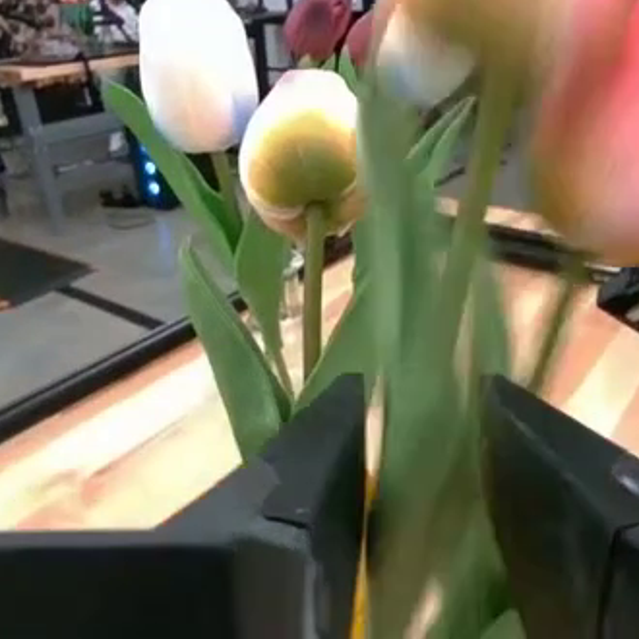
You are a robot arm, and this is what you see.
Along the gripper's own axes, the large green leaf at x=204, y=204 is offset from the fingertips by 62 millimeters to the left, 14 millimeters up and 106 millimeters forward.
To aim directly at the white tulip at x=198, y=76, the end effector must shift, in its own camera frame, up.
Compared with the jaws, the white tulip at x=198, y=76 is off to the left.
